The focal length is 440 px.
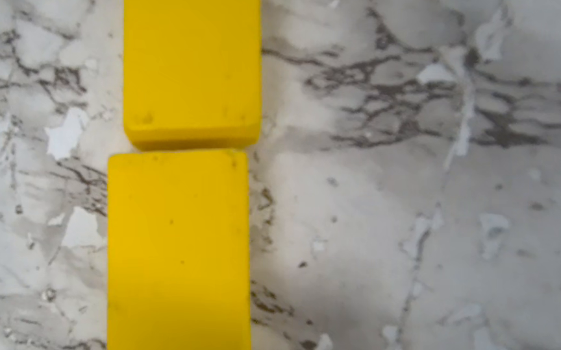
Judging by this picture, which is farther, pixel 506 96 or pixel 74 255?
pixel 506 96

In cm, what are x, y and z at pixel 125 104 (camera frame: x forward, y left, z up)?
(9.1, 3.3, 1.4)

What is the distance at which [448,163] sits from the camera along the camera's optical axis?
0.113m

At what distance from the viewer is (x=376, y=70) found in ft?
0.378

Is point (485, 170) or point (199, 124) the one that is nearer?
point (199, 124)

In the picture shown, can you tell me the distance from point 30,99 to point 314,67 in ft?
0.229

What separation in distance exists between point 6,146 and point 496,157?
4.51 inches

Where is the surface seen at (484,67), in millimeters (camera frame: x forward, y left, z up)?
(118, -43, 21)

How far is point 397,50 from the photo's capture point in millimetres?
117

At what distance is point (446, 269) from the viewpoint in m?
0.108

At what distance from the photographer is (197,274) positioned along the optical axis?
0.271 ft

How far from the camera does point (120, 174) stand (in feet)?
0.277

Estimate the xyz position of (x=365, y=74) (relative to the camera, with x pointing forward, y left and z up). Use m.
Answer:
(0.115, -0.018, 0.021)

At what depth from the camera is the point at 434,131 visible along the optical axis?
11.4 cm

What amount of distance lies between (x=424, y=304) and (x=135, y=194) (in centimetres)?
6.8

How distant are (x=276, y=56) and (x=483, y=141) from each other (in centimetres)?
4.9

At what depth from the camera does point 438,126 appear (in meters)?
0.114

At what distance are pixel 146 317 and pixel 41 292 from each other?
3.4 cm

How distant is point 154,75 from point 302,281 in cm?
5.4

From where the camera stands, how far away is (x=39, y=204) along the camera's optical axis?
0.097 m
